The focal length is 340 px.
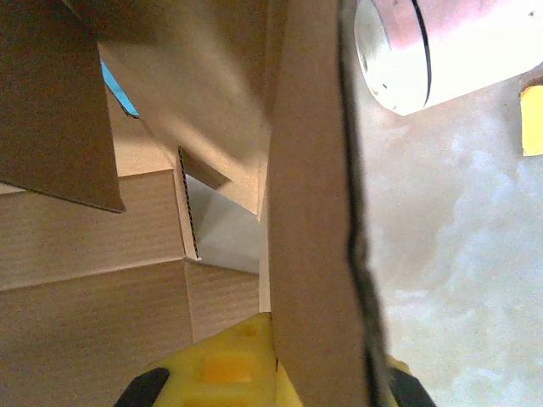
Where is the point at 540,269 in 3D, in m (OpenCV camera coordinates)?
(0.111, 0.026, 0.137)

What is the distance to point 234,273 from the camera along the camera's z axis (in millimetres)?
169

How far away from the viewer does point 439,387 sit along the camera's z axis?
137 mm

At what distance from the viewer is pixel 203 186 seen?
0.601ft

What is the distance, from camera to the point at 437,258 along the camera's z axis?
0.483ft

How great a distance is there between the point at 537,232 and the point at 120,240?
196 millimetres

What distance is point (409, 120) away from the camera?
163 millimetres

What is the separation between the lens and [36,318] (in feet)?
0.57

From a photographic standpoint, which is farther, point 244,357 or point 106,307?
point 106,307

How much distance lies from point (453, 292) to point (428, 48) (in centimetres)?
9.9

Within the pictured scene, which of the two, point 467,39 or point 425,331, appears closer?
point 467,39

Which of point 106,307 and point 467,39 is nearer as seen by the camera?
point 467,39

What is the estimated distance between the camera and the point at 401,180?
0.518 feet

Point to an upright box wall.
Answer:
[310, 213]

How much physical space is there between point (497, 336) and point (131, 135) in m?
0.19

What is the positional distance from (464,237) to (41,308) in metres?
0.21

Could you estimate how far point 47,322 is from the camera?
0.17 m

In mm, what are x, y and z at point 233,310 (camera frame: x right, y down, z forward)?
(-19, 51, 165)
